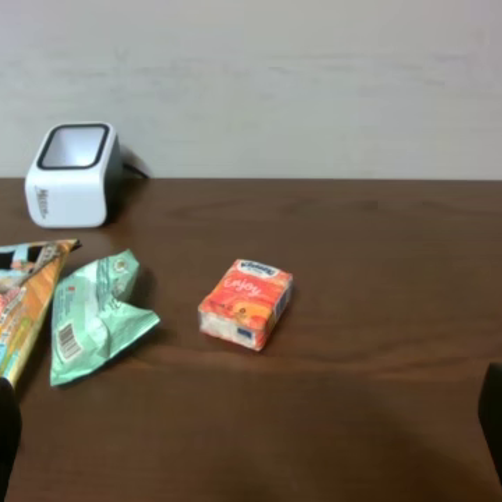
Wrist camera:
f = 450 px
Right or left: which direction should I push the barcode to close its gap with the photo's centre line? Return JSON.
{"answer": "right"}
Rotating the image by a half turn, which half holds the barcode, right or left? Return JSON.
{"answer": "right"}
